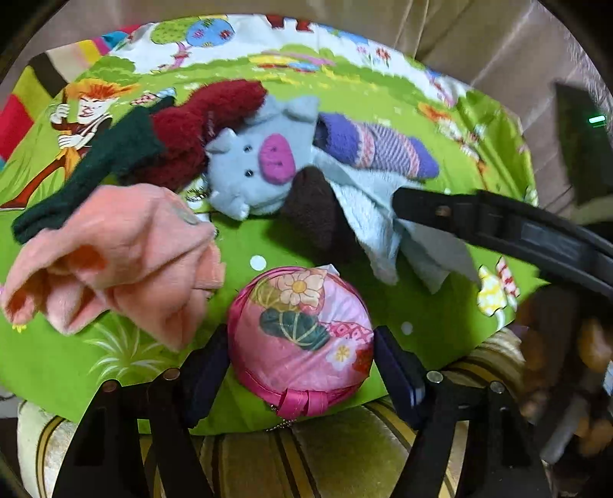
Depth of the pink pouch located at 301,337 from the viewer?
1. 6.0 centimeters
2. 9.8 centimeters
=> 2
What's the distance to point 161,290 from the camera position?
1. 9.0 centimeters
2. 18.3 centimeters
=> 1
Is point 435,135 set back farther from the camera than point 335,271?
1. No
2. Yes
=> 2
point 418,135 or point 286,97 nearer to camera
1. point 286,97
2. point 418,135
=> 1
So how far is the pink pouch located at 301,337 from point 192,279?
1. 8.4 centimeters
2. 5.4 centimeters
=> 2
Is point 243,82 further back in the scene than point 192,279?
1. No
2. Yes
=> 2
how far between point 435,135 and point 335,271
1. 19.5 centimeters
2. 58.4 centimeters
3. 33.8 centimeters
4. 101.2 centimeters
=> 3
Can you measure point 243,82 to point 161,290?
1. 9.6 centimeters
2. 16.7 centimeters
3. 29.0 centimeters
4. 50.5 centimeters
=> 2
